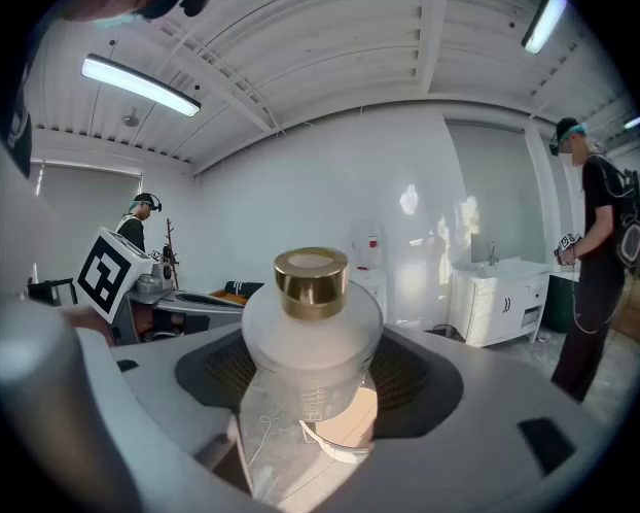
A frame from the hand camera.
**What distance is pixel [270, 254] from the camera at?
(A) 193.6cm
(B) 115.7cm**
A

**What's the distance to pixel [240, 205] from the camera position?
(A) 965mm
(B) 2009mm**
B

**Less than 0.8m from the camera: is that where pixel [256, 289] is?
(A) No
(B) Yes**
A

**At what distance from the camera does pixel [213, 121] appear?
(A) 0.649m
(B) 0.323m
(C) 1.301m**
C

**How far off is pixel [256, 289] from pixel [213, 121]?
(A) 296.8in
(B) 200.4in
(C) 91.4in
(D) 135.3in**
C

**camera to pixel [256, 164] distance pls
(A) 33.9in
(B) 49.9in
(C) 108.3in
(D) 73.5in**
D

